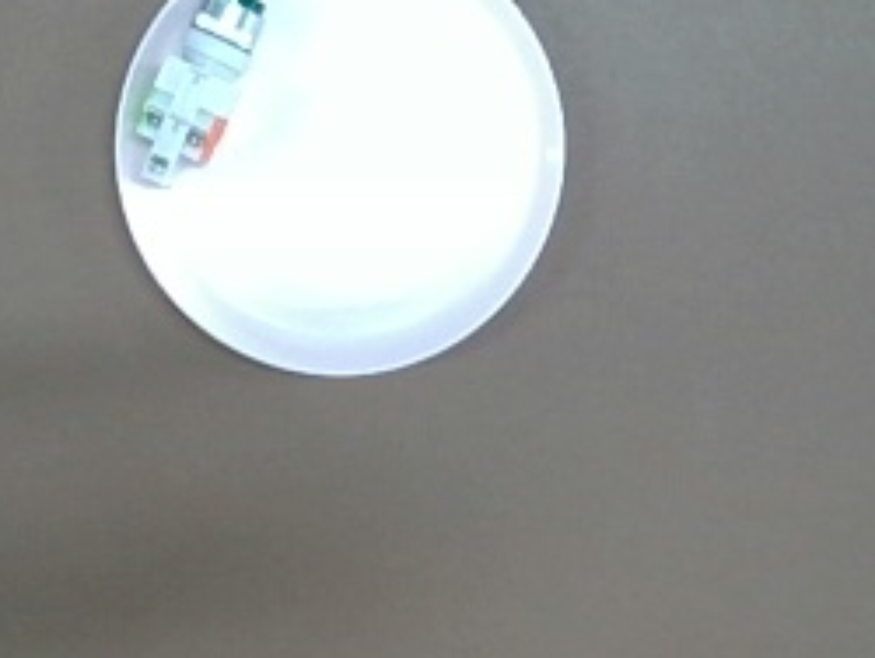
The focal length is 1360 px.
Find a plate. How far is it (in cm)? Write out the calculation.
Location: (369, 211)
Edge pixels: (117, 148), (561, 148)
Size in pixels = 561 - 117 = 444 px
True size ≈ 18.4 cm
Distance = focal length · true size / size in pixels = 1360 · 18.4 / 444 = 56.4 cm
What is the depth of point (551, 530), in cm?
60.1
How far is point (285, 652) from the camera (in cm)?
61.4
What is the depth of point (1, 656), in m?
0.618
